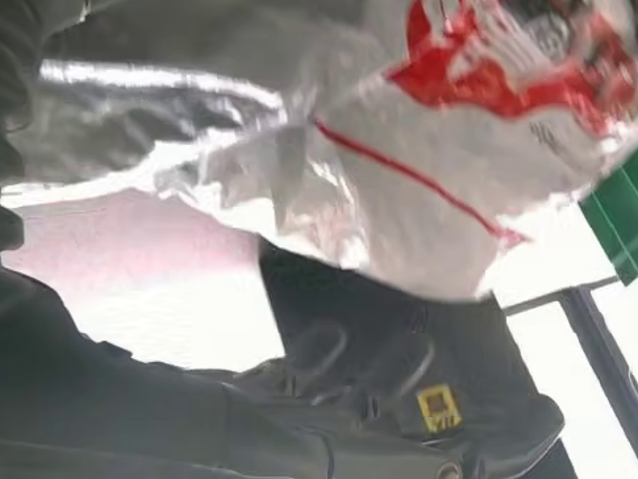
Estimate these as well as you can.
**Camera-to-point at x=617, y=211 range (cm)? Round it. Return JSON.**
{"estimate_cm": 43}

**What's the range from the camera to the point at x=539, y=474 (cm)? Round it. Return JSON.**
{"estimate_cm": 30}

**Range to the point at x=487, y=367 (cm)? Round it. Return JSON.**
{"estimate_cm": 33}

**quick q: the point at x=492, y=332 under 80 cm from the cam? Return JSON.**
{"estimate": true}

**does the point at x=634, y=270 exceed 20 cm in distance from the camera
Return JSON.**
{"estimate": true}

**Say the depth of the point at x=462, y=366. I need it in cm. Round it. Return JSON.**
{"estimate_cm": 33}

